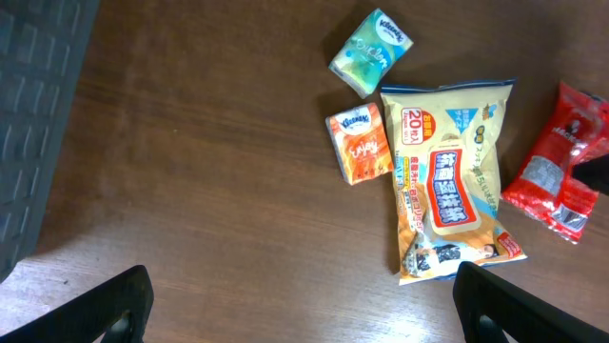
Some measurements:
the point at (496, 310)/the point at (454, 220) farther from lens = the point at (454, 220)
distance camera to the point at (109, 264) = 33 cm
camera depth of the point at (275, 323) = 35 cm
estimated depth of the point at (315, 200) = 35 cm
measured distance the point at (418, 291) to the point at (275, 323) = 17 cm
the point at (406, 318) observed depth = 37 cm
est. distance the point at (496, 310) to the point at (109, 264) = 36 cm
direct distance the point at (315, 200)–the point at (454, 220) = 15 cm
